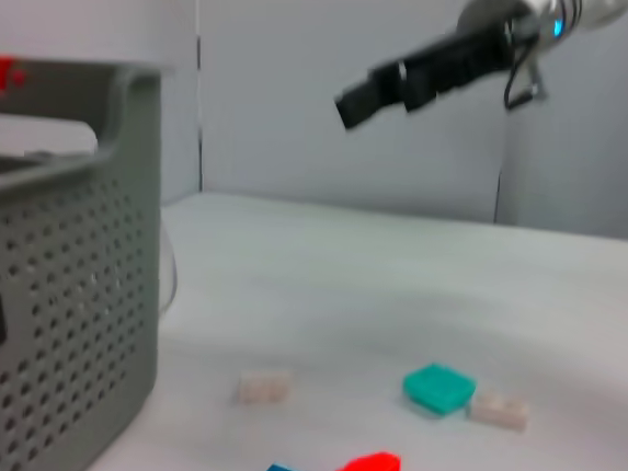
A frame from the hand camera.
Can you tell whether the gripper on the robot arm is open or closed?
No, the dark end of the arm is too blurry to tell whether it is open or closed.

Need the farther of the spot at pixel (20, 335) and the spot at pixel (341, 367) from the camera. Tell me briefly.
The spot at pixel (341, 367).

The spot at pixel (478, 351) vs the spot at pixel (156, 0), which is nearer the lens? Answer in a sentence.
The nearer one is the spot at pixel (478, 351).

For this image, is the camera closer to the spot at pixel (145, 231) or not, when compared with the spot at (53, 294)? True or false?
False.

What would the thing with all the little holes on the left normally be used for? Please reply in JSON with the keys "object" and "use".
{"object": "grey plastic basket", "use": "storing or carrying loose items"}

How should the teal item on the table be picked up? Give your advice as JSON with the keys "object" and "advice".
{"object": "teal block-like item", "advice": "Grip it gently by opposite sides and avoid knocking the pale piece right next to it."}

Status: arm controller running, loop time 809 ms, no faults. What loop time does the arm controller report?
809 ms

